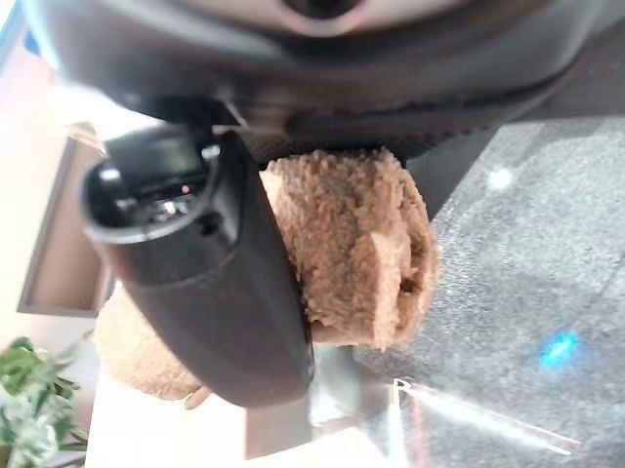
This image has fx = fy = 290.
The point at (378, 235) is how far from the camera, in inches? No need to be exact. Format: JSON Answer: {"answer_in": 3}
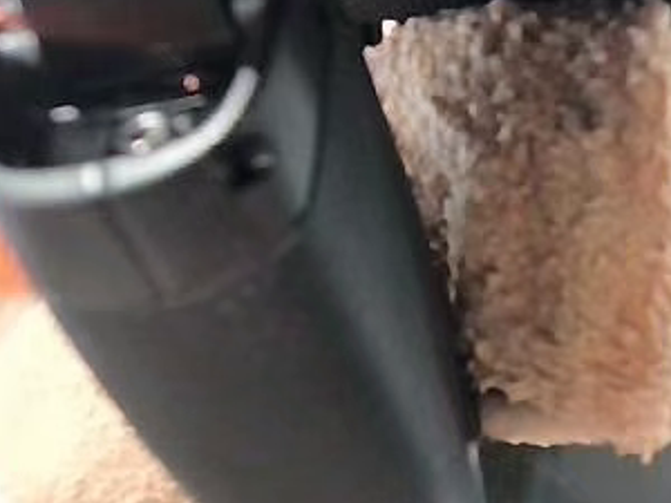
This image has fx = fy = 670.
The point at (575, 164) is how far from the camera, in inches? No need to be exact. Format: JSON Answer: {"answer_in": 3}
